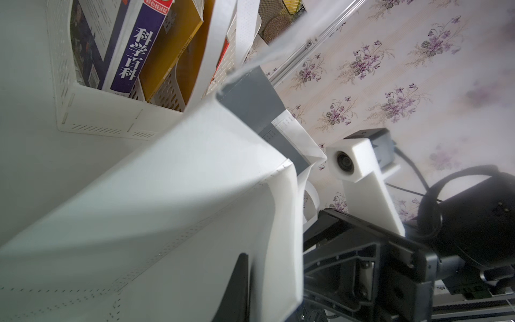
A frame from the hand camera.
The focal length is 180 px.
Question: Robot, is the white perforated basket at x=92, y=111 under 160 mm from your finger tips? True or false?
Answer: False

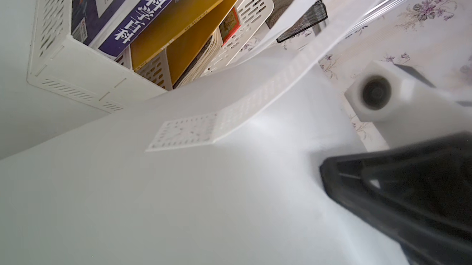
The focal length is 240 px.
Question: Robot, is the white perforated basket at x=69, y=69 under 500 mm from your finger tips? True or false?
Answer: True

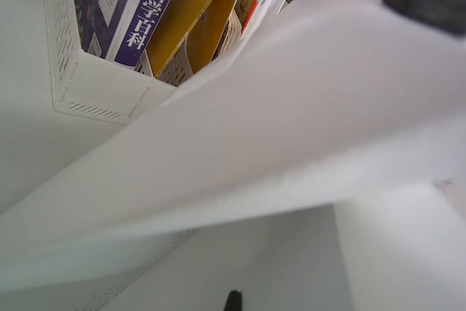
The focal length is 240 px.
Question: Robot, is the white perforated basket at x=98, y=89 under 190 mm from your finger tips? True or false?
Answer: False

